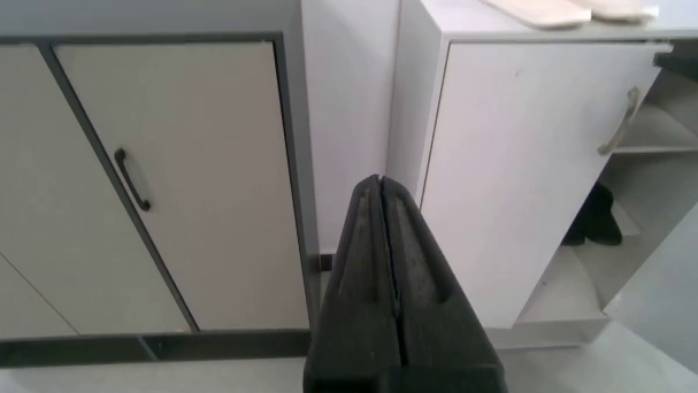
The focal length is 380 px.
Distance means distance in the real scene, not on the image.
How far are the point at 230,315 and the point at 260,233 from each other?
0.253 meters

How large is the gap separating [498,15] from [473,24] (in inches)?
2.06

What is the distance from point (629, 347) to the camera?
914 mm

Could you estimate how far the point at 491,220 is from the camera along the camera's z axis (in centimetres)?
59.1

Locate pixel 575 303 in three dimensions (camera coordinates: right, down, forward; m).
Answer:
(0.513, 0.244, 0.845)

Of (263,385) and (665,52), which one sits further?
(263,385)

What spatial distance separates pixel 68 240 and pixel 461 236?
62.1 centimetres

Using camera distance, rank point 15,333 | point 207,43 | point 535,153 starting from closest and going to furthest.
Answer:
point 207,43
point 535,153
point 15,333

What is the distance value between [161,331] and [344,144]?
0.539m

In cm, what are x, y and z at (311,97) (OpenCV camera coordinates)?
(-7.4, -19.3, 73.6)

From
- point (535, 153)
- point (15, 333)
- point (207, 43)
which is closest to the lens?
point (207, 43)

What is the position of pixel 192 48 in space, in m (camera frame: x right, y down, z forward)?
(-0.166, -0.156, 0.401)

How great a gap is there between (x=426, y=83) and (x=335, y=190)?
454mm

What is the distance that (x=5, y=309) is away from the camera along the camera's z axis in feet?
2.290

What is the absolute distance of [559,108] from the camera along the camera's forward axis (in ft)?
1.541

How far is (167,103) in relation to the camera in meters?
0.441

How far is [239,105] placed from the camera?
44.3 centimetres

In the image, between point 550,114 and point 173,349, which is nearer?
point 550,114

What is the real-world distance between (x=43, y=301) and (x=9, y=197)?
10.51 inches

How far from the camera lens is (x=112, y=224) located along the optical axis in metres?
0.562

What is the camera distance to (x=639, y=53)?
437 millimetres

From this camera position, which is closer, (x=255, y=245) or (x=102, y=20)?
(x=102, y=20)

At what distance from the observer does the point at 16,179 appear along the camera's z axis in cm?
50.4
